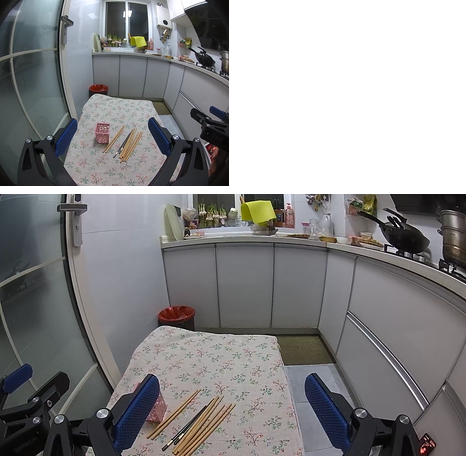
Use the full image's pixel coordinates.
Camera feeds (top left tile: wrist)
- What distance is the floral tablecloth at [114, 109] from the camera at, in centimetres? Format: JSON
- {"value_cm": 73.7}
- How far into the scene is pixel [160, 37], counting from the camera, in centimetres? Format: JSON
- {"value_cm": 135.0}
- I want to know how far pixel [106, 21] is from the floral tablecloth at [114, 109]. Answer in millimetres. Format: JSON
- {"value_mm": 1866}
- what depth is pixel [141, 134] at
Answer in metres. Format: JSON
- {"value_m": 0.493}
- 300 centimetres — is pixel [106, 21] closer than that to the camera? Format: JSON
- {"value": true}
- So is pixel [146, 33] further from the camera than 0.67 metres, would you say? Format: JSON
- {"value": true}
